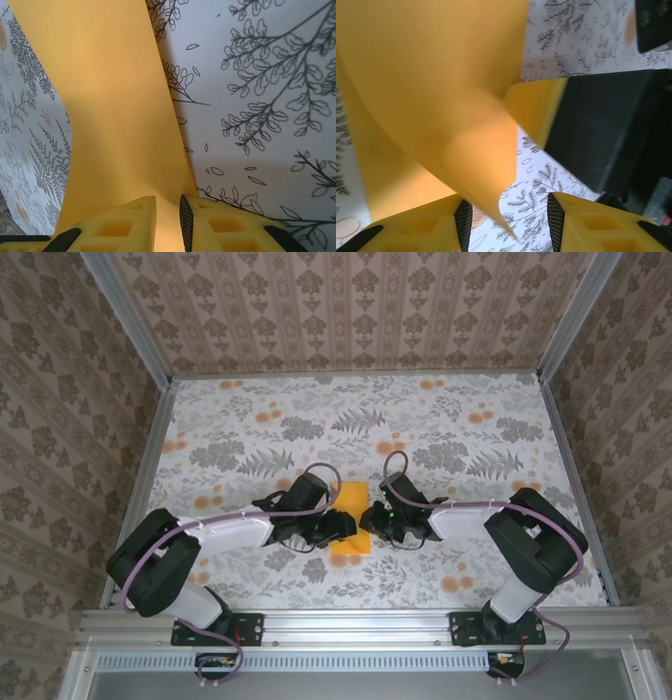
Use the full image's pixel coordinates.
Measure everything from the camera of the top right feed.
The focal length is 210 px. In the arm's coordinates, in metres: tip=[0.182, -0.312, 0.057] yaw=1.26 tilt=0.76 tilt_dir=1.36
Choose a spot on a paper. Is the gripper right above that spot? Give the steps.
Paper: at (441, 78)
Going straight down, the gripper lands at: (460, 165)
Error right in the picture ≈ -0.005 m
Error up in the picture ≈ 0.052 m
Picture right, in the arm's axes = (cos(yaw), sin(yaw)) = (cos(1.26), sin(1.26)) = (0.306, 0.952)
Picture up, in the arm's axes = (-sin(yaw), cos(yaw)) = (-0.952, 0.306)
Move = error right · picture right + error up · picture up = -0.005 · (0.306, 0.952) + 0.052 · (-0.952, 0.306) = (-0.051, 0.011) m
Goal = tip + move = (0.182, -0.312) + (-0.051, 0.011) = (0.131, -0.301) m
Distance to move = √((-0.051)² + 0.011²) = 0.052 m
Lined up (within 0.02 m)? 0.052 ≥ 0.02, so no
